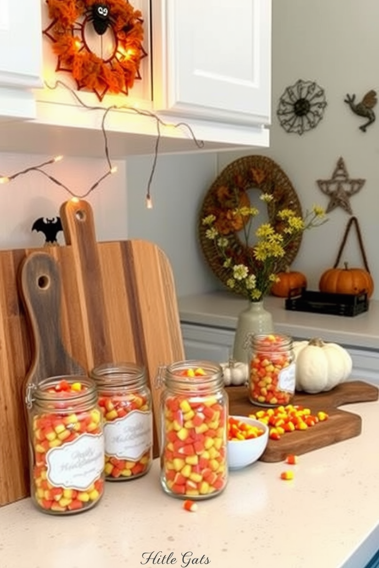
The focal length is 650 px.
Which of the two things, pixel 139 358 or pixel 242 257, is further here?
pixel 242 257

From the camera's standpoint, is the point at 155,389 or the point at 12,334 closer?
the point at 12,334

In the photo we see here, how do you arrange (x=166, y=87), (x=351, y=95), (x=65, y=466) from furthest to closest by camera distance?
(x=351, y=95), (x=166, y=87), (x=65, y=466)

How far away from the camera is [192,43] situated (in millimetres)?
1097

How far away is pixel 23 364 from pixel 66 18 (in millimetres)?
523

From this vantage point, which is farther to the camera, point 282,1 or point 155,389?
point 282,1

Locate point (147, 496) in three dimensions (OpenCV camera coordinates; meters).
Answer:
(-0.06, 0.32, 0.99)

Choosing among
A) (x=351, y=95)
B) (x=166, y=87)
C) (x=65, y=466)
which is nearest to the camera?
(x=65, y=466)

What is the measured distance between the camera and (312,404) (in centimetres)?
134

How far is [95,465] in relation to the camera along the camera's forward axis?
0.93m

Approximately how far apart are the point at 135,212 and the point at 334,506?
1.84m

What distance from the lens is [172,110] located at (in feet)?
3.57

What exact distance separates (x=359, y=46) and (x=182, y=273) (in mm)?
1210

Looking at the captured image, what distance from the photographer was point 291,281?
9.20 ft

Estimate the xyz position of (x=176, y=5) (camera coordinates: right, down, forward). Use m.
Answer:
(-0.02, -0.45, 1.07)

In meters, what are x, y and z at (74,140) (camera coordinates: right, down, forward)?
(-0.20, -0.25, 1.12)

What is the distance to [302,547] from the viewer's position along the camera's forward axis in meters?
0.84

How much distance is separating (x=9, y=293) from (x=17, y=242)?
29 cm

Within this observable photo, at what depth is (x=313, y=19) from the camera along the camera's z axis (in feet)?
9.24

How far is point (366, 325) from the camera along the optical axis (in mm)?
2256

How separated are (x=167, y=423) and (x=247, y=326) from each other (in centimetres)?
68

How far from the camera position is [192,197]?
2951mm

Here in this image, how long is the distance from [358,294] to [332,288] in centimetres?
14
